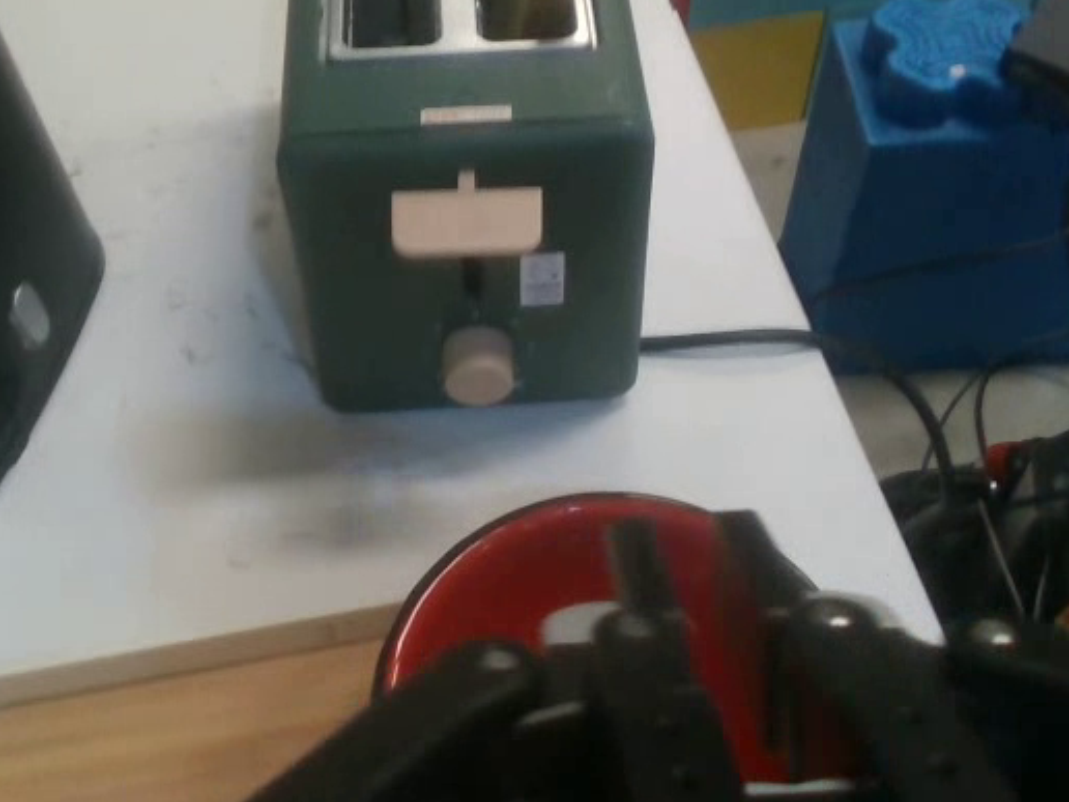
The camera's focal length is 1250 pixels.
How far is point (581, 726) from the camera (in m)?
0.134
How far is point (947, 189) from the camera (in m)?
1.007
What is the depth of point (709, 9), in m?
1.274
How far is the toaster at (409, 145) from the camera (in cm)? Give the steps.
Real size ≈ 12.4 cm
Opposite edges: (278, 145), (653, 145)
Size in pixels = 653 - 278 = 375 px
Distance = focal length * real size / size in pixels = 1250 * 12.4 / 375 = 41.3 cm
